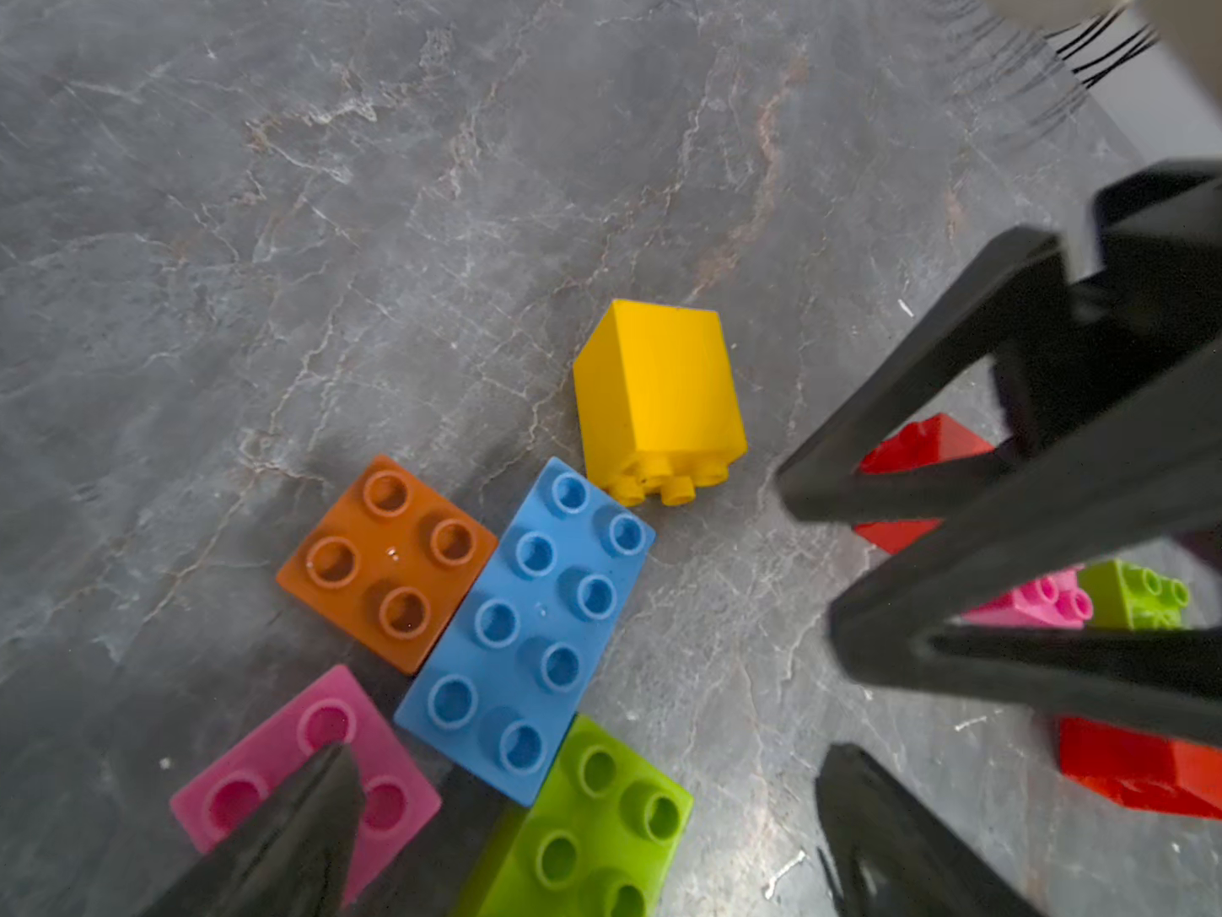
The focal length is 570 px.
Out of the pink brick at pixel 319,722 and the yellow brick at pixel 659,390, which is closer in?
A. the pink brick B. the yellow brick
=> A.
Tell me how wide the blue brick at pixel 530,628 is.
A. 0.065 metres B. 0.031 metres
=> B.
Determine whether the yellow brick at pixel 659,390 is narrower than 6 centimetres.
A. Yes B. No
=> A.
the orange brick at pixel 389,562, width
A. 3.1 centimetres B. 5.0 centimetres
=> A.
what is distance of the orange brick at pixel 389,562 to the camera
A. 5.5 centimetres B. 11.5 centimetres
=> B.
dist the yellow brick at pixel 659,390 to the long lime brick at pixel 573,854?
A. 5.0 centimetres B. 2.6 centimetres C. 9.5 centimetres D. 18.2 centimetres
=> C.
